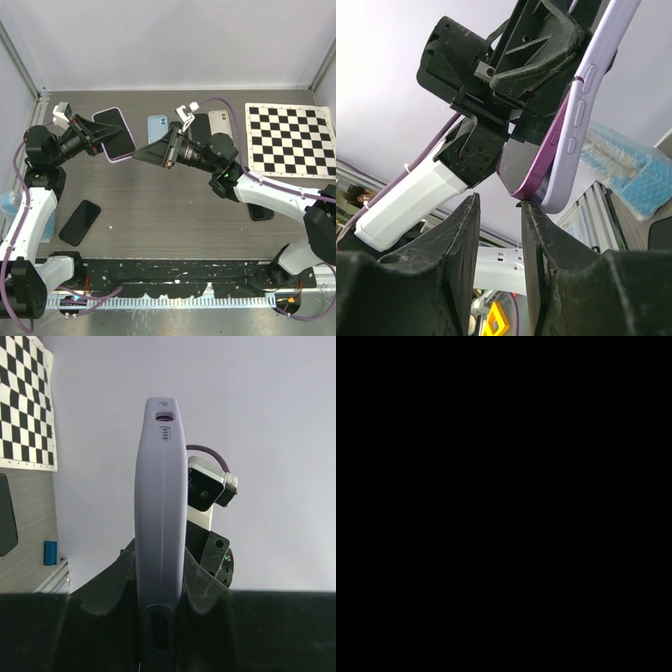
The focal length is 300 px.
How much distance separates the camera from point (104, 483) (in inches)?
35.37

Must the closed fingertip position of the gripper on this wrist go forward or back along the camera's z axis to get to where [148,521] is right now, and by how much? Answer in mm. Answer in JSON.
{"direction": "back", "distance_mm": 75}

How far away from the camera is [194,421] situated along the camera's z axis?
87.0 cm

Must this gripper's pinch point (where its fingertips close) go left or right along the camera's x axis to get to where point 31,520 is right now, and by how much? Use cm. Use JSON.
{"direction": "left", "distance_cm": 32.0}

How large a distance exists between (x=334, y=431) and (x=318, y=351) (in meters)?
0.224

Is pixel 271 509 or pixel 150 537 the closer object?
pixel 150 537

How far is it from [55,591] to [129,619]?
846 millimetres

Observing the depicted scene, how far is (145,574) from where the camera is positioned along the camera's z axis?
79 millimetres

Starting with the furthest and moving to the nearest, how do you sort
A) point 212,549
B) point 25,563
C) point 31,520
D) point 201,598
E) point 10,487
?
point 31,520 → point 25,563 → point 10,487 → point 212,549 → point 201,598

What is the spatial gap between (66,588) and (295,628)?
3.222 ft

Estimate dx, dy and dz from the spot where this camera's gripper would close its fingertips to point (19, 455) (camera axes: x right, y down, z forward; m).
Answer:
(-0.322, -0.125, 0.508)

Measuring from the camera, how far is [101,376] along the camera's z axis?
33.56 inches

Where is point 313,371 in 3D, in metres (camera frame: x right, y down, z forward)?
(0.406, -0.369, 0.848)

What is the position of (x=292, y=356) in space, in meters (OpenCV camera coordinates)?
(0.347, -0.410, 0.842)

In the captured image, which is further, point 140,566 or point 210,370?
point 210,370

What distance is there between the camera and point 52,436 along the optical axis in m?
0.847

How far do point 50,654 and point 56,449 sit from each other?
0.918 m

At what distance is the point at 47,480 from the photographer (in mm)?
812

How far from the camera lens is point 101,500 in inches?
35.68

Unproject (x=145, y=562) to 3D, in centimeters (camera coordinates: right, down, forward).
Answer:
(-0.6, 1.5, 7.7)

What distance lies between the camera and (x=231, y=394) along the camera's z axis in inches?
33.79

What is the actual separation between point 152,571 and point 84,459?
85.9 centimetres

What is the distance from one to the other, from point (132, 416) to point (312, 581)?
743 millimetres

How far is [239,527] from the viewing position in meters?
0.917

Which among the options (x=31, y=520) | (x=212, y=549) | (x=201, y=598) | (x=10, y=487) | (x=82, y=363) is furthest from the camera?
(x=82, y=363)

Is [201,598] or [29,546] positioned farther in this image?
[29,546]

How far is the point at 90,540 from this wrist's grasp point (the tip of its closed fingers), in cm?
81.6
